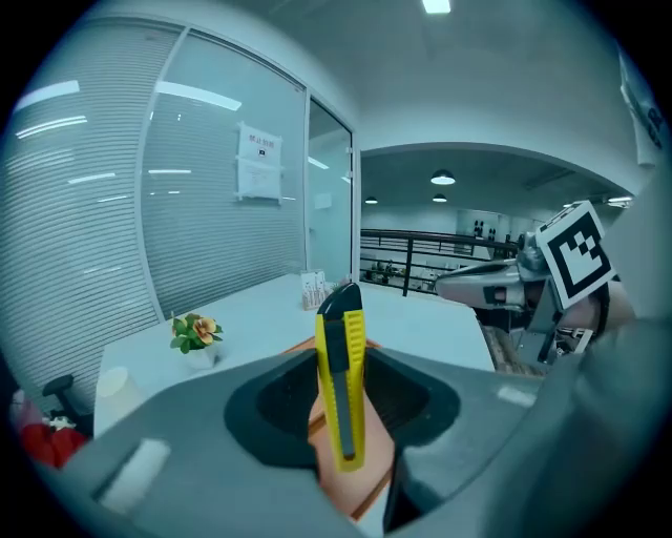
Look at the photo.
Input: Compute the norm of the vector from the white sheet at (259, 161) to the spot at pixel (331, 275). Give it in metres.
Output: Approx. 1.76 m
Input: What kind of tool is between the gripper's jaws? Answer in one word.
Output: Knife
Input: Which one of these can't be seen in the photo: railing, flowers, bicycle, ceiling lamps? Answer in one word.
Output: Bicycle
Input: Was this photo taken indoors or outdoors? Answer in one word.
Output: Indoors
